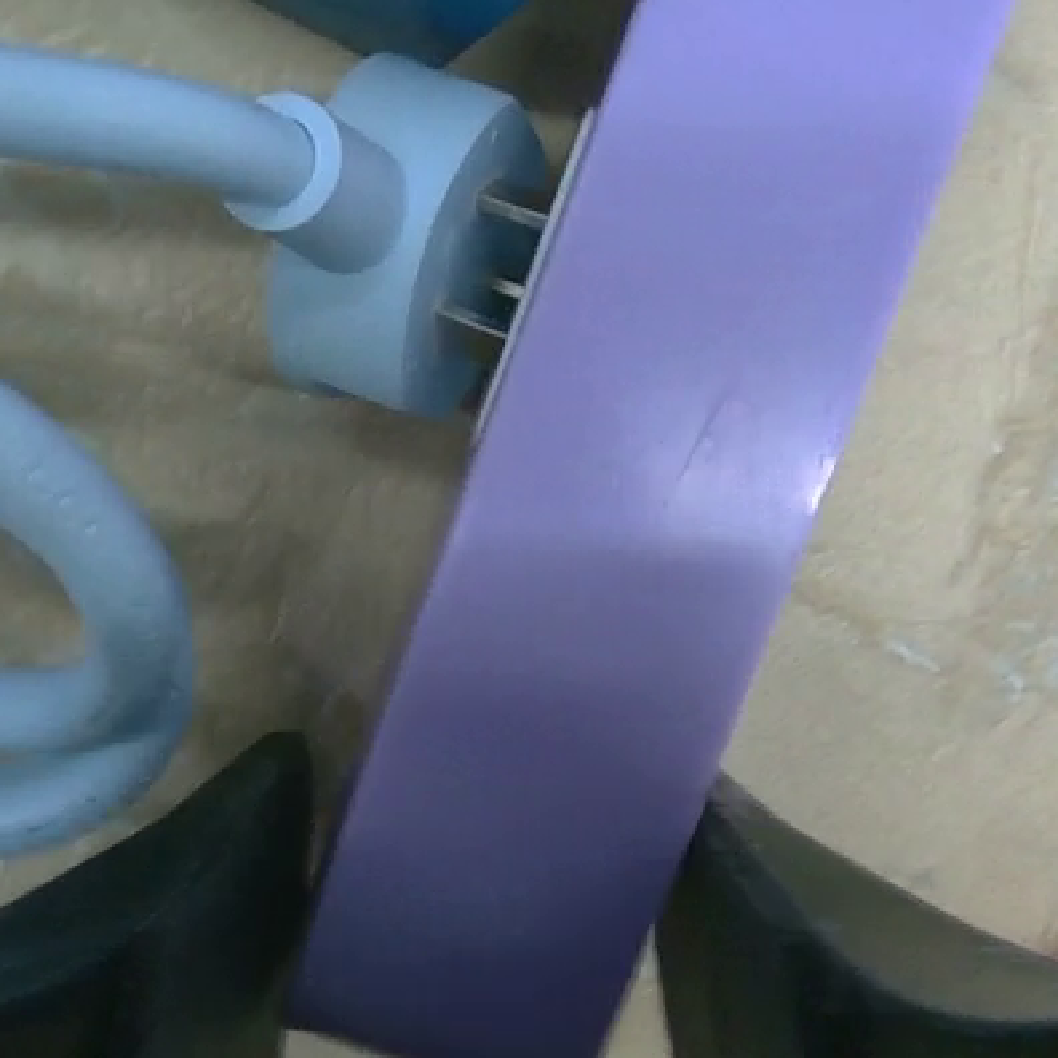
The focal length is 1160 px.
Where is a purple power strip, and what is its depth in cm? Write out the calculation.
Location: (821, 17)
Endpoints: (494, 400), (811, 521)
Size in pixels = sqrt((811 - 494)^2 + (521 - 400)^2) = 339 px
True size ≈ 2.9 cm
Depth = focal length * true size / size in pixels = 1160 * 2.9 / 339 = 9.9 cm
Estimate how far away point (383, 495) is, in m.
0.150
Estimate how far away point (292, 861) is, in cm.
12.9
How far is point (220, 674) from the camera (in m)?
0.149
